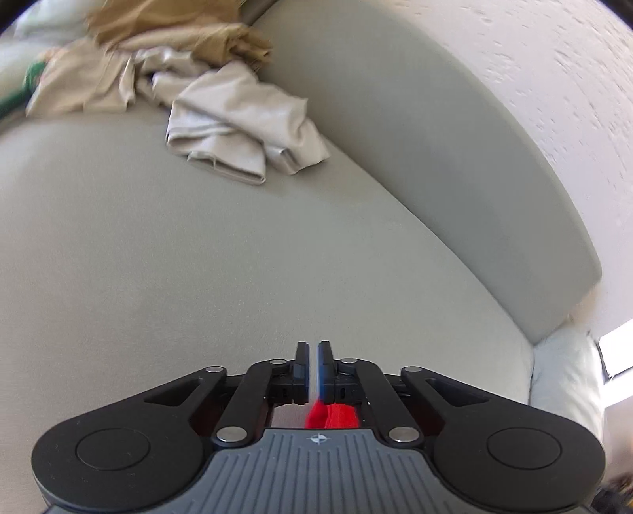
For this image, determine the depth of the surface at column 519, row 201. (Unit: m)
0.420 metres
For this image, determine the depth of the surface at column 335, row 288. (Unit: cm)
27.6 centimetres
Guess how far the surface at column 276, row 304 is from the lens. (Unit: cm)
23.2 centimetres
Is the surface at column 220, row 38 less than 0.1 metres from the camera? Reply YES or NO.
NO
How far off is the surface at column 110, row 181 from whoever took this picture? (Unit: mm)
192 millimetres
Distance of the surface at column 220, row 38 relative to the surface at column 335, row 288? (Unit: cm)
32.9 centimetres
